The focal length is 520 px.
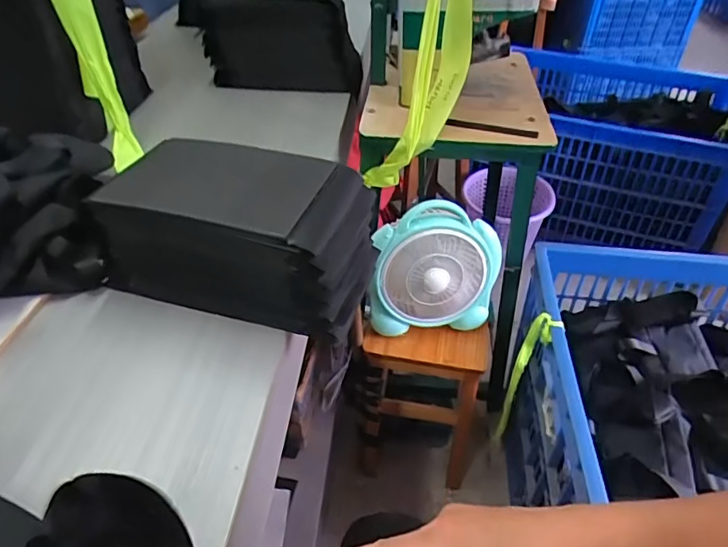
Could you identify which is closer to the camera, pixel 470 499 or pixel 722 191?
pixel 470 499

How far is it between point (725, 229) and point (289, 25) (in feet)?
4.26

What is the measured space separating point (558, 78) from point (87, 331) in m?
1.91

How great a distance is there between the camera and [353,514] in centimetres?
110.2

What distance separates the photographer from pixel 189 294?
0.58 metres

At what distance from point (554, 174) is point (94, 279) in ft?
4.60

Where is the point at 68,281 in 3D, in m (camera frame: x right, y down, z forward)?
(-0.337, 0.009, 0.593)

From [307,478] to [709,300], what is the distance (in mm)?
893

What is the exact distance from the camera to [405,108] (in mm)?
967

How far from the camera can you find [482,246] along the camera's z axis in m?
0.89

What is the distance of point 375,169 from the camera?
923 mm

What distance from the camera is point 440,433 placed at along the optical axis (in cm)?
125.2

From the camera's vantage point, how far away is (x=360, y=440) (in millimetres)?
1141

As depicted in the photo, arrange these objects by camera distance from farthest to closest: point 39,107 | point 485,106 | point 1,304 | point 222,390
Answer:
point 485,106 → point 39,107 → point 1,304 → point 222,390

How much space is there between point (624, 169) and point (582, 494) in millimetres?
1124

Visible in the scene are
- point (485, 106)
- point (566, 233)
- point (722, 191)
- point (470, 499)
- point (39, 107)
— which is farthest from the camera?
point (566, 233)

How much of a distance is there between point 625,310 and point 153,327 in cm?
91.5

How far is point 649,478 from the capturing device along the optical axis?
780 millimetres

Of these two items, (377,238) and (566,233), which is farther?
(566,233)

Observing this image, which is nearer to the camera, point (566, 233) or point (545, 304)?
point (545, 304)

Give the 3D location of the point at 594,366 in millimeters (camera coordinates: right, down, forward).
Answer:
(420, 171, 950)

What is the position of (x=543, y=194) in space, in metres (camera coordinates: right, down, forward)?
(0.547, -0.241, 1.586)

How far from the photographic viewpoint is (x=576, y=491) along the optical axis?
74.6cm
